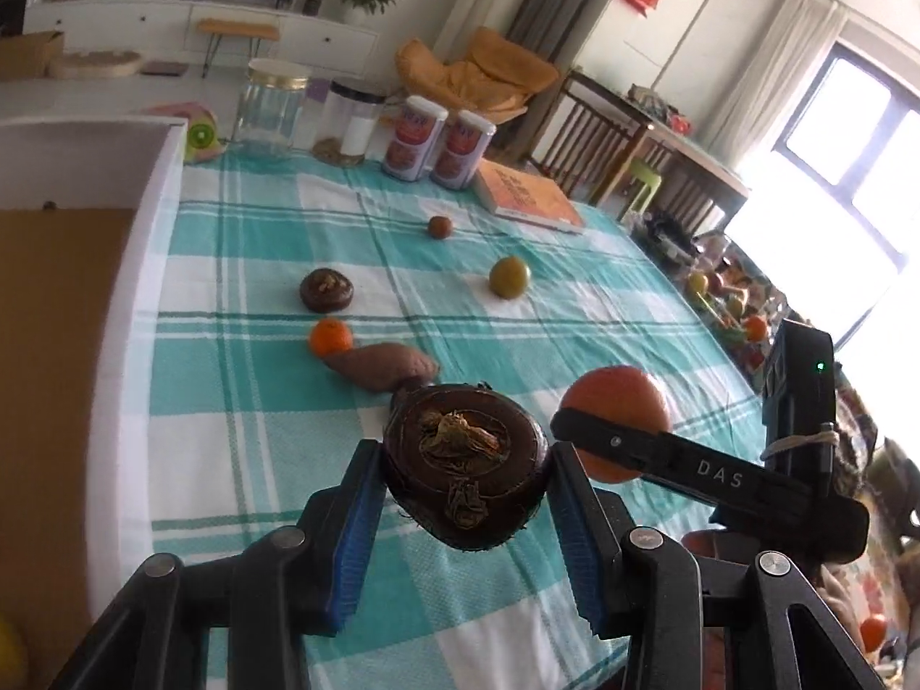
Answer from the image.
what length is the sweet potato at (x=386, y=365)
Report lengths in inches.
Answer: Maybe 2.8 in.
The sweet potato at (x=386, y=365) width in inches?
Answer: I'd put it at 1.5 in.
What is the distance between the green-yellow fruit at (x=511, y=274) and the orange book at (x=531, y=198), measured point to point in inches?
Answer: Around 11.5 in.
